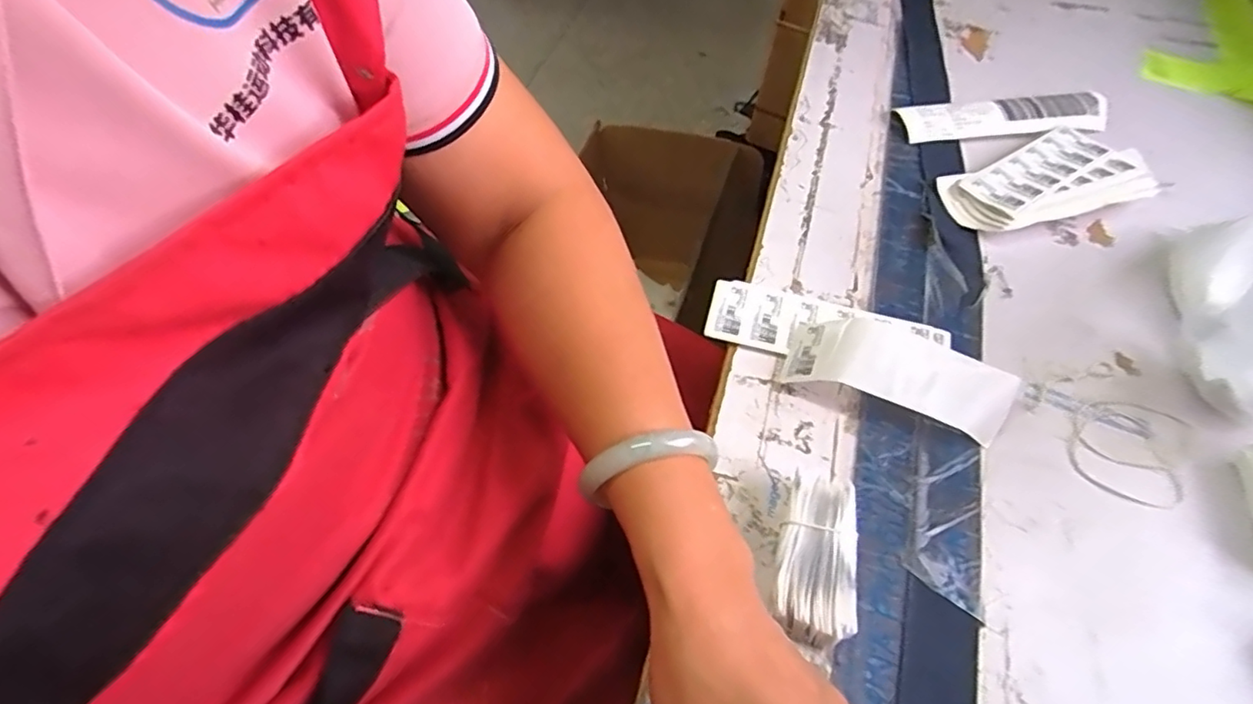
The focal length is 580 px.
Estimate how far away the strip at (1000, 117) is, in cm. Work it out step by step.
Opposite edges: (903, 124), (1107, 110)
Physical span ≈ 19.3 cm
Span in pixels = √((1107 − 903)² + (124 − 110)²) = 204 px
Depth = focal length × physical span ÷ span in pixels = 580 × 19.3 ÷ 204 = 54.9 cm
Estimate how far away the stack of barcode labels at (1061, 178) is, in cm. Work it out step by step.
Opposite edges: (944, 205), (1140, 155)
Physical span ≈ 17.5 cm
Span in pixels = √((1140 − 944)² + (205 − 155)²) = 202 px
Depth = focal length × physical span ÷ span in pixels = 580 × 17.5 ÷ 202 = 50.2 cm
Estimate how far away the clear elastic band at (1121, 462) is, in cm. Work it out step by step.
Opposite edges: (1066, 455), (1187, 455)
Physical span ≈ 7.7 cm
Span in pixels = 1187 − 1066 = 121 px
Depth = focal length × physical span ÷ span in pixels = 580 × 7.7 ÷ 121 = 36.9 cm
